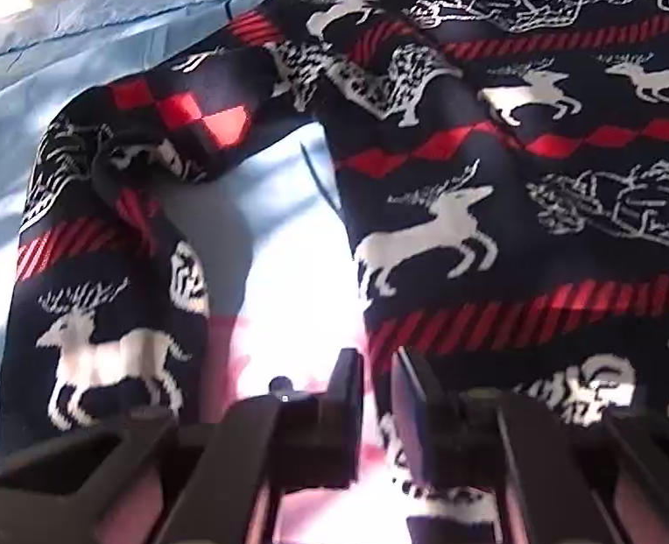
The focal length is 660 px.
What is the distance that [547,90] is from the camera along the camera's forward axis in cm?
34.7

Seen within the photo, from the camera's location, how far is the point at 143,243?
27.4cm

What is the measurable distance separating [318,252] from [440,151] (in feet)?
0.25

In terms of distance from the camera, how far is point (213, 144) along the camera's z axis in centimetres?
31.9

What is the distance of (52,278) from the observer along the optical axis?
0.26 meters

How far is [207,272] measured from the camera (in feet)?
0.94

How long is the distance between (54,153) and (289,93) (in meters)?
0.13

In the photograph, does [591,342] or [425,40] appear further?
[425,40]

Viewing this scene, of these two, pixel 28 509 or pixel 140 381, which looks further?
pixel 140 381

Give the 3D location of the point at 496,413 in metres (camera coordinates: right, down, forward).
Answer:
(0.025, 0.023, 0.100)

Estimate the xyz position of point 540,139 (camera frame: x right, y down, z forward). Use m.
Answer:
(0.106, -0.067, 0.319)

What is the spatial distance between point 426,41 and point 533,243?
6.26 inches

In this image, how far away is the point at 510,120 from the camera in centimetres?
33.3

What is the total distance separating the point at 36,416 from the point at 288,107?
0.655 ft

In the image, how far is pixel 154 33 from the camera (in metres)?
0.43

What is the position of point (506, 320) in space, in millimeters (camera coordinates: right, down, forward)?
(65, 19, 242)

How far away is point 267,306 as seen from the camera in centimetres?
27.3

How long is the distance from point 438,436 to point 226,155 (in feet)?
0.81

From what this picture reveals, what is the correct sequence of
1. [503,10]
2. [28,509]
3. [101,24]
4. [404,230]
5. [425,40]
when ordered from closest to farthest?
[28,509]
[404,230]
[425,40]
[503,10]
[101,24]

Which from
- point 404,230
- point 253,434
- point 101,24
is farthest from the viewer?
point 101,24

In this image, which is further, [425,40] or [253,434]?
[425,40]

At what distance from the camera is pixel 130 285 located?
25.6 centimetres

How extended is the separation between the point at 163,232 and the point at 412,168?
4.62 inches
